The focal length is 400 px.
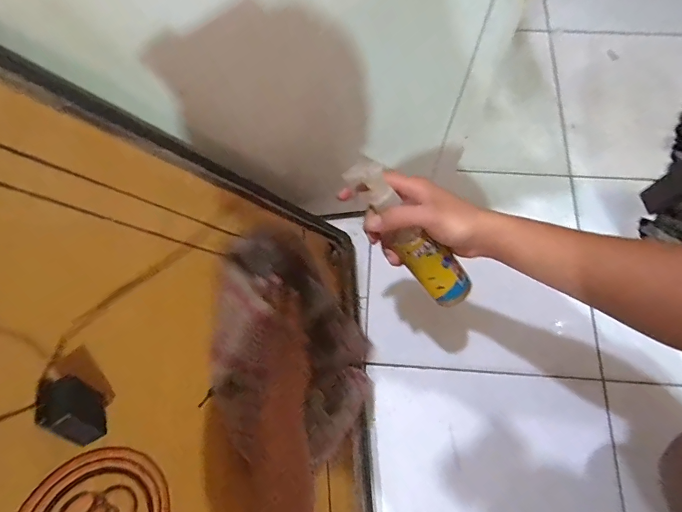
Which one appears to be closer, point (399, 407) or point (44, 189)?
point (44, 189)

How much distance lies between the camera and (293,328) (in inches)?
20.60

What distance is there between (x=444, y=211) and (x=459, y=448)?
17.31 inches

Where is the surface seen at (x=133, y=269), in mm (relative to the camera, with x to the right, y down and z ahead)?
(-214, 14, 411)

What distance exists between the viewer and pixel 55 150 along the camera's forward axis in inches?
14.60

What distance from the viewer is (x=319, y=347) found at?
544 millimetres

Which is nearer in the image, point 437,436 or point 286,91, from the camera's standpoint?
point 286,91

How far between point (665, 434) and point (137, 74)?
0.889 meters

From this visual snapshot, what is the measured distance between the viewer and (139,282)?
413 mm

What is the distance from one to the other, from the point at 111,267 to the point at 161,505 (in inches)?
9.04

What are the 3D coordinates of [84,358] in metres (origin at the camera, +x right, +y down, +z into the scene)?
(-0.228, 0.091, 0.354)

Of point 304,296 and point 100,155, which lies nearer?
point 100,155

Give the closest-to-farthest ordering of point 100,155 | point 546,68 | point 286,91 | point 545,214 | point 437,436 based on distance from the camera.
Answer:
1. point 100,155
2. point 286,91
3. point 437,436
4. point 545,214
5. point 546,68

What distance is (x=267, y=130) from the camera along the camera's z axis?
1.855 ft

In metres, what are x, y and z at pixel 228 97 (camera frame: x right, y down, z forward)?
(-0.151, -0.213, 0.536)

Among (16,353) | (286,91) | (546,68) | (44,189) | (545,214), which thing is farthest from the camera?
(546,68)

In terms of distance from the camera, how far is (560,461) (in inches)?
24.63

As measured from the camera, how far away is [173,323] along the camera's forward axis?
1.390ft

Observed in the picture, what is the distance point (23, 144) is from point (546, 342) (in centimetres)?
75.4

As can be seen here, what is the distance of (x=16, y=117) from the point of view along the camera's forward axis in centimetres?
35.0

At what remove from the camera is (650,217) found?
2.535ft

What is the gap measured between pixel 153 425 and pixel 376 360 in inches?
15.48

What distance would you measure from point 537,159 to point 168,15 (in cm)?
74.2
